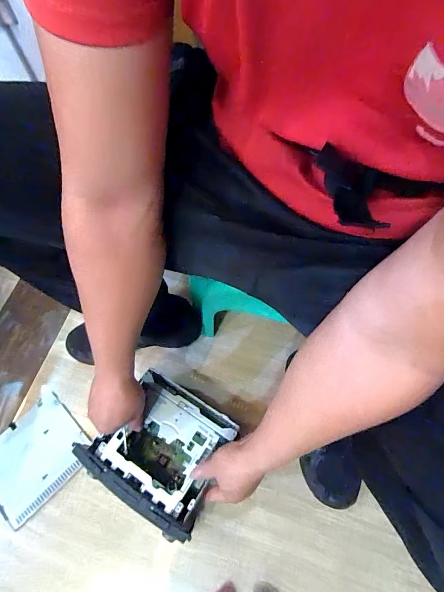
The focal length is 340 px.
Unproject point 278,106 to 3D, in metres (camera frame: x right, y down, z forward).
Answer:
(0.040, -0.135, 0.250)

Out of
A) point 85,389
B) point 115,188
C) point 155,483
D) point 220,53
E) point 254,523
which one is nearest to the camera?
point 220,53

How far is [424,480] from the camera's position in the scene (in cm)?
25.4

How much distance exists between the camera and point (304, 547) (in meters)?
0.53

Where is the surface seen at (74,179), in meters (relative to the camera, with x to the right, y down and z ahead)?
(-0.127, -0.099, 0.294)

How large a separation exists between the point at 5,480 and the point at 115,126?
24.76 inches

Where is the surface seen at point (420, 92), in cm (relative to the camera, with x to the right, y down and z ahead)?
(10.3, -10.5, 18.1)

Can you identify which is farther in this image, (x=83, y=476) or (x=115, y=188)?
(x=83, y=476)

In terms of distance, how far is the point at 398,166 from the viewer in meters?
0.26

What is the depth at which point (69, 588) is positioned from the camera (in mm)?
511

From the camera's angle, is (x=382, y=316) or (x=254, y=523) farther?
(x=254, y=523)

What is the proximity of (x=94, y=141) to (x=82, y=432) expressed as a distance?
52.6 centimetres

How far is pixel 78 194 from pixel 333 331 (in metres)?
0.25

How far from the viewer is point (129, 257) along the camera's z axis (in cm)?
34.1

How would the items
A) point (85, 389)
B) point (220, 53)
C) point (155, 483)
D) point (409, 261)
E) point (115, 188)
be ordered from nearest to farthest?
point (409, 261), point (220, 53), point (115, 188), point (155, 483), point (85, 389)

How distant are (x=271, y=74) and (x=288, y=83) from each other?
0.01 m

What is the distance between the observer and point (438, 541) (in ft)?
0.79

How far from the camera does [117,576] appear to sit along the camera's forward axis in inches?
20.25

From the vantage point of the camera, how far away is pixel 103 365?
39.8 centimetres

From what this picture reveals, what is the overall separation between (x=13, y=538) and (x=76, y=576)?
124mm

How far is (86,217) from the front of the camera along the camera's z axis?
1.010ft

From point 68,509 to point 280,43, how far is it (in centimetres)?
68.5

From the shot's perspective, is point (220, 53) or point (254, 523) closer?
point (220, 53)
